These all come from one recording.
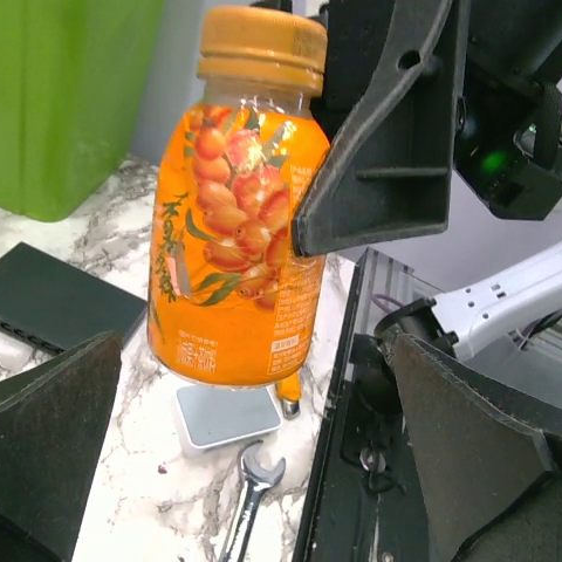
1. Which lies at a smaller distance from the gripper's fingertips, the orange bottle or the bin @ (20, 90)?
orange bottle
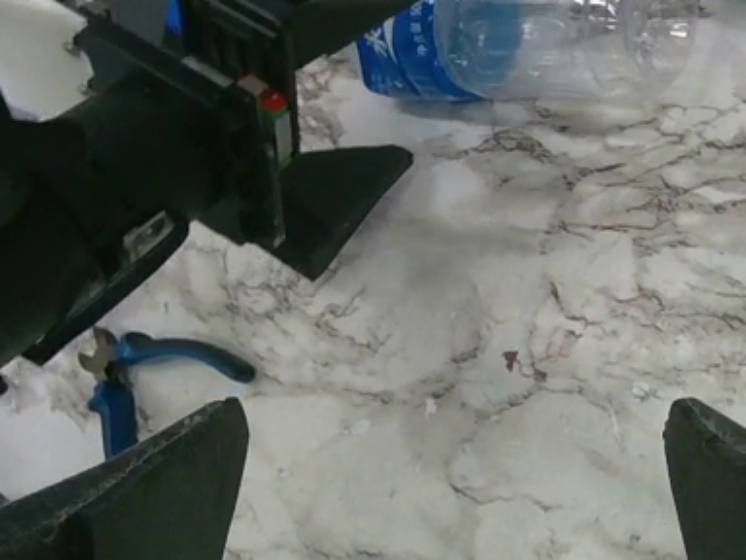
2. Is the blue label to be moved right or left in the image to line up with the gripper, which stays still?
right
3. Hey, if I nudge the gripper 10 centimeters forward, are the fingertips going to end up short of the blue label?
yes
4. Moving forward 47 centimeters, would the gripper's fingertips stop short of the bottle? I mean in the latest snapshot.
no
